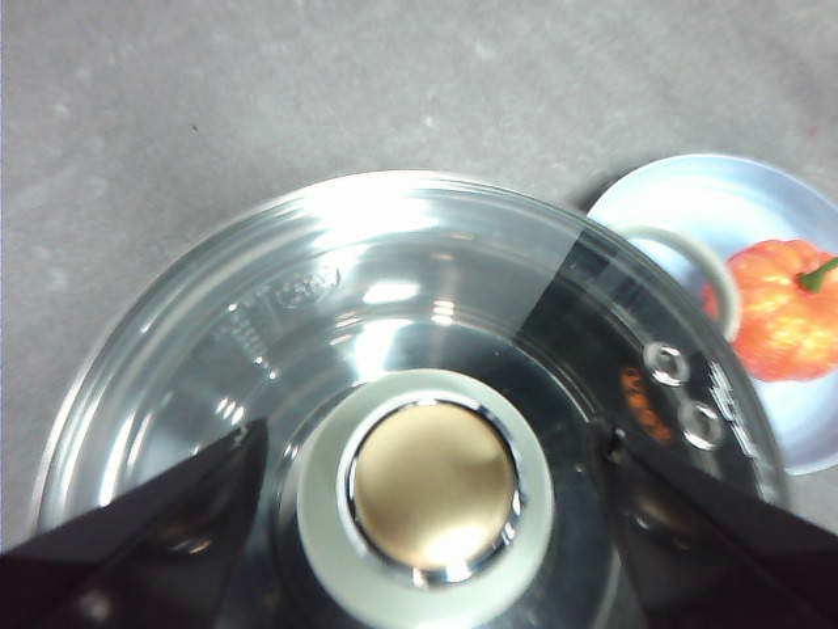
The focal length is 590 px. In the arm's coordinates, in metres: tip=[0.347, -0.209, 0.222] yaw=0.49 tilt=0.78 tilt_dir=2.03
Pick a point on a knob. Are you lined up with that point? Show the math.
Knob: at (432, 492)
Spot straight below the gripper: (427, 446)
Error right in the picture: about 0.001 m
Error up in the picture: about -0.011 m
Picture right, in the arm's axes = (cos(yaw), sin(yaw)) = (cos(0.49), sin(0.49)) = (0.882, 0.471)
Picture up, in the arm's axes = (-sin(yaw), cos(yaw)) = (-0.471, 0.882)
Move = error right * picture right + error up * picture up = 0.001 * (0.882, 0.471) + (-0.011) * (-0.471, 0.882) = (0.006, -0.009) m
Target = tip + move = (0.347, -0.209) + (0.006, -0.009) = (0.353, -0.218) m
Length of the move = sqrt(0.006^2 + (-0.009)^2) = 0.011 m
Lined up (within 0.02 m)? 0.011 < 0.02, so yes
